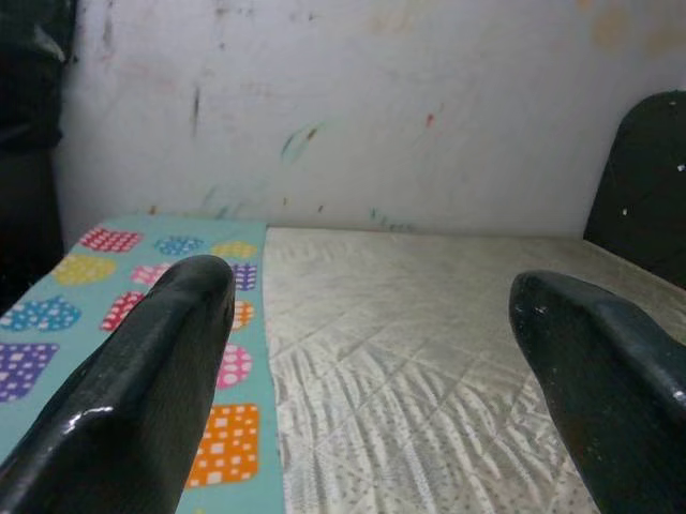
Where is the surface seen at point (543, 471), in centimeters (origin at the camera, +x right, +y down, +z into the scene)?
(26.7, 29.5, 58.8)

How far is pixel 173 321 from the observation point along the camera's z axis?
71 millimetres

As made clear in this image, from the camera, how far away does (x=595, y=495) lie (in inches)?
2.90

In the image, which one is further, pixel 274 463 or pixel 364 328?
pixel 364 328

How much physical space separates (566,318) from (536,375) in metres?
0.019

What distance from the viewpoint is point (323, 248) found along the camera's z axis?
4.089ft

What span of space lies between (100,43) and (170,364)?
134.4cm

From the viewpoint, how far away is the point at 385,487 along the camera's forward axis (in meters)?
0.538

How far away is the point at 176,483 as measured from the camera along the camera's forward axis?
0.072 metres

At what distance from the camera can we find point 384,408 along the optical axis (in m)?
0.669

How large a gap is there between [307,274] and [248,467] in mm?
573

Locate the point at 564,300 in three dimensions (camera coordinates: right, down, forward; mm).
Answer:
(41, 9, 82)

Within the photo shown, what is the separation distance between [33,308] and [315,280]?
0.564 m

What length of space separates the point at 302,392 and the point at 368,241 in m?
0.728

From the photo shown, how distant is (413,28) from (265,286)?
34.49 inches

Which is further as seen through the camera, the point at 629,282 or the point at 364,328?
the point at 629,282

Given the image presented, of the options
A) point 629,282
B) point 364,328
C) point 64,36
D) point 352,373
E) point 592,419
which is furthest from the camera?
point 629,282

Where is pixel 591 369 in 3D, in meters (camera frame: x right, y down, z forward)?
(0.041, 0.019, 0.073)

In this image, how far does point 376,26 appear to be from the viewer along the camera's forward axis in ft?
4.100

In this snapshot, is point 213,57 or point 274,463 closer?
point 274,463

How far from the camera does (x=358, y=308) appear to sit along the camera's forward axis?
0.945 meters

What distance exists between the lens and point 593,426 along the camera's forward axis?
0.238 ft

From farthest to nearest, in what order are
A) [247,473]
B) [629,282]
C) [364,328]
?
[629,282], [364,328], [247,473]
